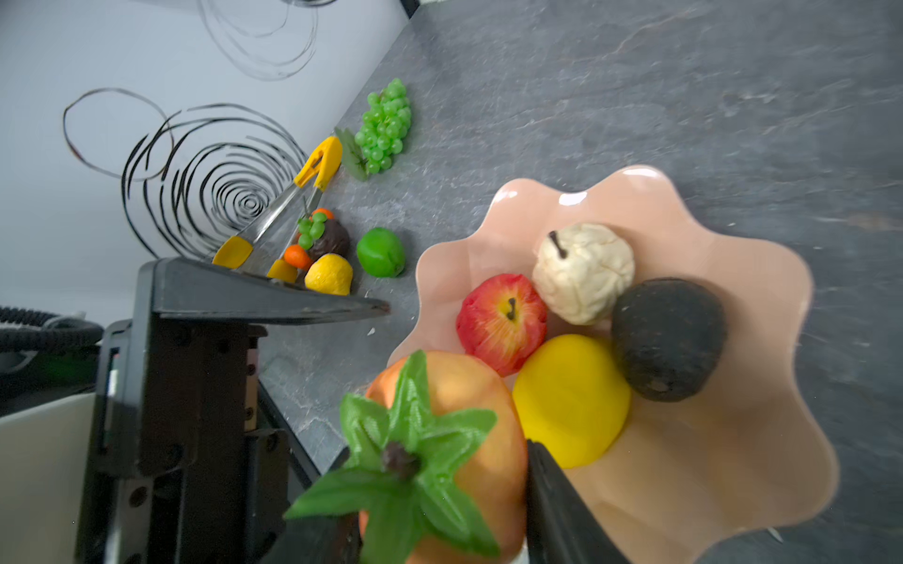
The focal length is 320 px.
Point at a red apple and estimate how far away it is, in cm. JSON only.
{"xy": [500, 319], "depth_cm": 21.4}
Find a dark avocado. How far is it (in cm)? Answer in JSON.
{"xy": [668, 337], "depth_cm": 15.8}
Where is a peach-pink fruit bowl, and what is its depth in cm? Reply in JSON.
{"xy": [635, 182], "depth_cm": 22.4}
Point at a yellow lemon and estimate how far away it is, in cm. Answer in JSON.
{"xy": [570, 410], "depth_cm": 18.5}
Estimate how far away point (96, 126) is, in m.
0.455
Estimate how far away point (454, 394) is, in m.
0.083
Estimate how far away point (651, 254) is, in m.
0.227
